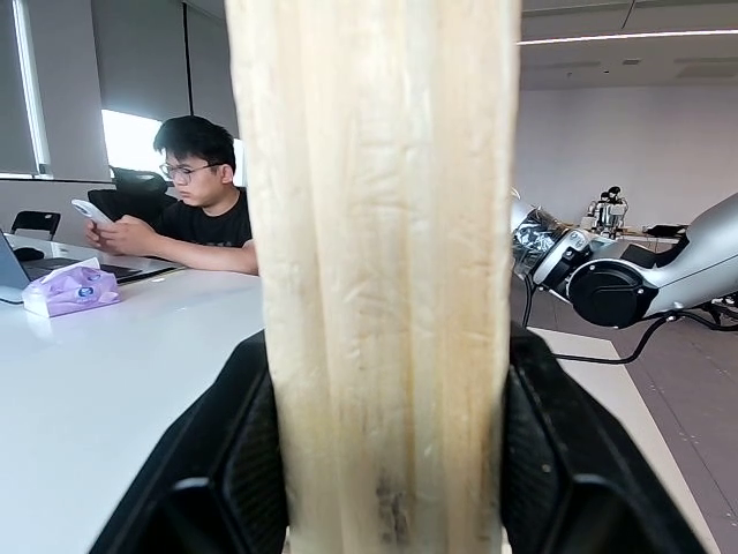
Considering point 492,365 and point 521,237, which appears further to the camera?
point 521,237

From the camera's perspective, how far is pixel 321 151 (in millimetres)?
58

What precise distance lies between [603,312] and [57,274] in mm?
847

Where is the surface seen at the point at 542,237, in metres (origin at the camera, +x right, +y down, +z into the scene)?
(0.156, -0.061, 0.341)

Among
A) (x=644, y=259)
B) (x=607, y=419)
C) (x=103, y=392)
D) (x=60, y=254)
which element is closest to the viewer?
(x=607, y=419)

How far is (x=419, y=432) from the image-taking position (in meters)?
0.063

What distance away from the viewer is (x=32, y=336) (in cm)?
53.3

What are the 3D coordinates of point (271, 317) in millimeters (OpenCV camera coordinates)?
(-20, 3, 63)

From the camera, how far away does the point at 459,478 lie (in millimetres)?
64

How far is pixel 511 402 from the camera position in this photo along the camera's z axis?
6.3cm

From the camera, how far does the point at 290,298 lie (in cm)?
6.1

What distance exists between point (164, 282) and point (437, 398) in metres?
0.971

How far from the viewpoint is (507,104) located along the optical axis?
0.056 meters

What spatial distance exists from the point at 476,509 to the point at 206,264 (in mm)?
1067

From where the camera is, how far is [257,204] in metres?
0.061

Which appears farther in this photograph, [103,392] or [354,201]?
[103,392]

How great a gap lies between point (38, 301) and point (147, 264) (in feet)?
1.216

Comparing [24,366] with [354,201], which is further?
[24,366]

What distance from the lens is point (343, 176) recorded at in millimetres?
58

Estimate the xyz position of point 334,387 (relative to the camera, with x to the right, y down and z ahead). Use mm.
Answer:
(-8, 16, 63)

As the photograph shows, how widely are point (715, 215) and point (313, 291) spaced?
35.8 centimetres

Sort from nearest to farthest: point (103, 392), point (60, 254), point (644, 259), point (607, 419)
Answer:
point (607, 419) → point (644, 259) → point (103, 392) → point (60, 254)

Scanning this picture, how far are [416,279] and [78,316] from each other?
0.778 metres
